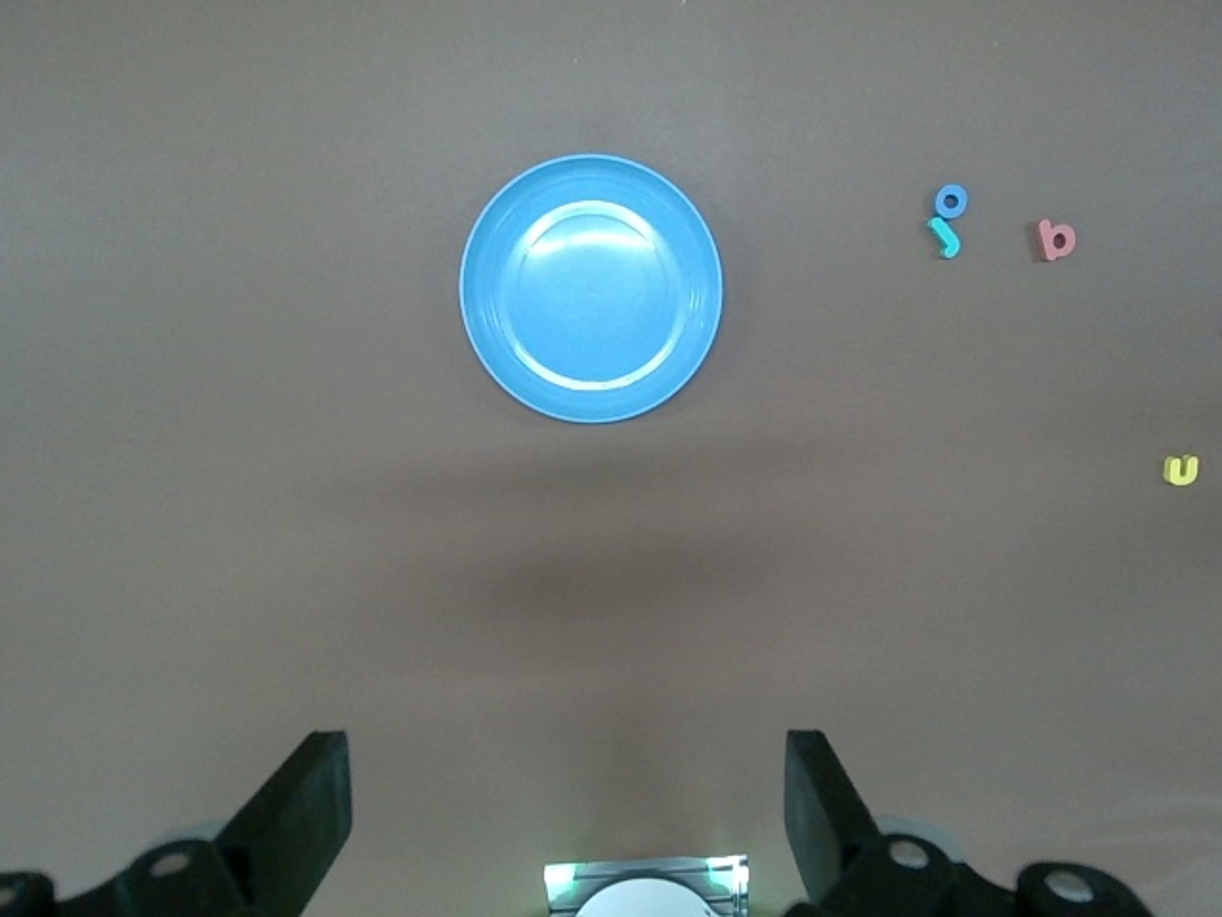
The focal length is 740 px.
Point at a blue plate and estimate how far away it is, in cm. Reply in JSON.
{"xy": [592, 266], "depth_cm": 56.9}
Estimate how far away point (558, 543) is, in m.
0.624
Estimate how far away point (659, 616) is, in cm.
64.0
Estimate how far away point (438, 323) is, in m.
0.580
